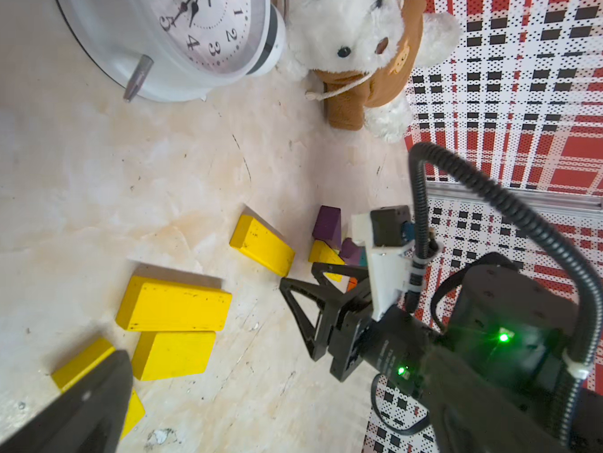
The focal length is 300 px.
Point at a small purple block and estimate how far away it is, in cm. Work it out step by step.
Position in the image: (327, 227)
Opposite edges: (326, 206), (326, 244)
Size in pixels = 244 − 206 = 38 px
Real size ≈ 4.7 cm
Depth = focal length × real size ÷ size in pixels = 300 × 4.7 ÷ 38 = 37.1 cm
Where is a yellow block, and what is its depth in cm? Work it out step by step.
Position in the image: (256, 242)
Opposite edges: (255, 260), (271, 232)
Size in pixels = √((271 − 255)² + (260 − 232)²) = 32 px
Real size ≈ 2.9 cm
Depth = focal length × real size ÷ size in pixels = 300 × 2.9 ÷ 32 = 27.2 cm
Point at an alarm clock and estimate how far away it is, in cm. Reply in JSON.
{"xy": [172, 17], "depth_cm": 15.4}
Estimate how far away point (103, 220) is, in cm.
18.0
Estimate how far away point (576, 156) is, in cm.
64.0
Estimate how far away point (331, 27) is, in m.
0.251
